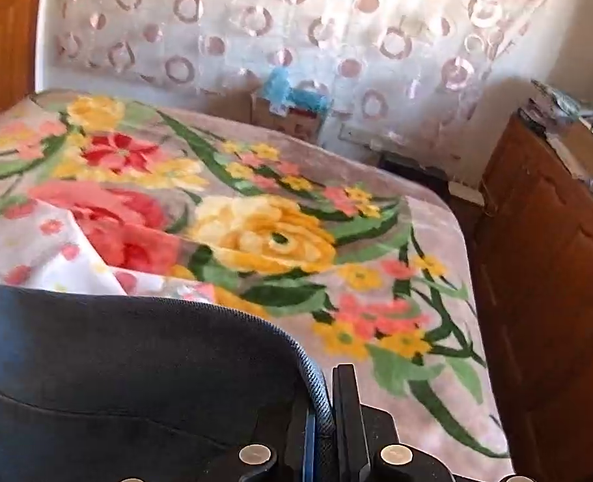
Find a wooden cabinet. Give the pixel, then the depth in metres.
(587, 299), 0.95m
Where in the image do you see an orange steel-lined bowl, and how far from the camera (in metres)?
The camera can't see the orange steel-lined bowl from here.
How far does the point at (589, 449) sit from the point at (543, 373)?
0.32m.
